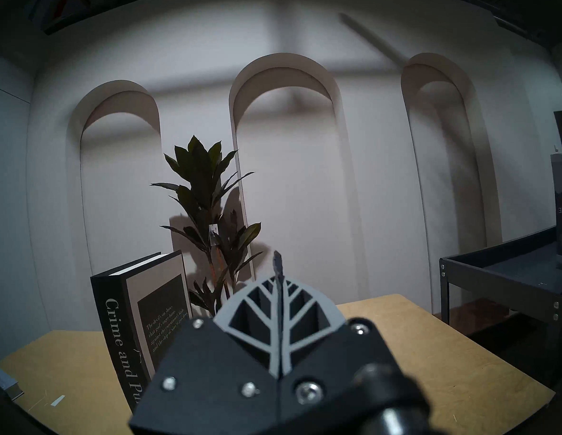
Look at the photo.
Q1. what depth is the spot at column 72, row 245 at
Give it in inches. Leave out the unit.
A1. 58.2

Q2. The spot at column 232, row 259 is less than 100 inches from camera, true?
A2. yep

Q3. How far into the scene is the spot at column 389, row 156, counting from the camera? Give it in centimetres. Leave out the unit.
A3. 159.1

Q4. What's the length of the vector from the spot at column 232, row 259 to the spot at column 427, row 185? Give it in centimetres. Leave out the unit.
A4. 164.6

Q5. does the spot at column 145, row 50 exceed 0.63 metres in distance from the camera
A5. yep

